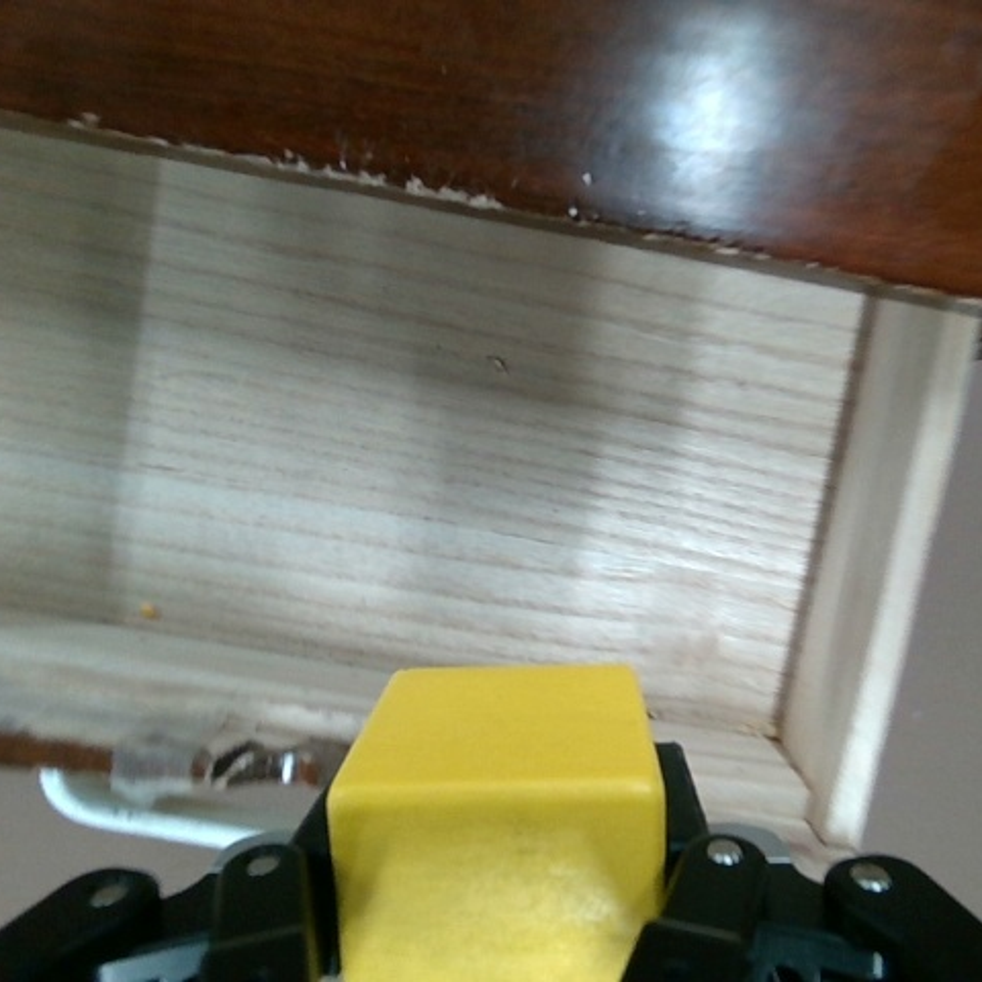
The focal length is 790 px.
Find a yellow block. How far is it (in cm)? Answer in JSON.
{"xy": [500, 792], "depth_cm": 11.8}
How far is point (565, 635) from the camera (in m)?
0.266
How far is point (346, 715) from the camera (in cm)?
23.7
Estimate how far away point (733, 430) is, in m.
0.259
